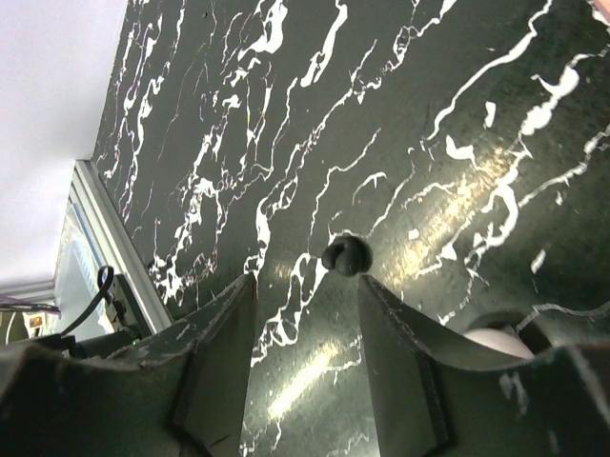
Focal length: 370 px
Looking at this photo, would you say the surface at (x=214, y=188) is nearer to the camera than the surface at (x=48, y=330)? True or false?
true
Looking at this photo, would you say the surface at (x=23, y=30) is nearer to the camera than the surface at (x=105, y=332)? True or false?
true
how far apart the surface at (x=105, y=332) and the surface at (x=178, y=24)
roughly 16.1 inches
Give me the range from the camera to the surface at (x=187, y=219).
roughly 14.0 inches
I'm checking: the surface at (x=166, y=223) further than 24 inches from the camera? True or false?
false
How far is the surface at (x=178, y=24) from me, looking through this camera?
roughly 13.4 inches
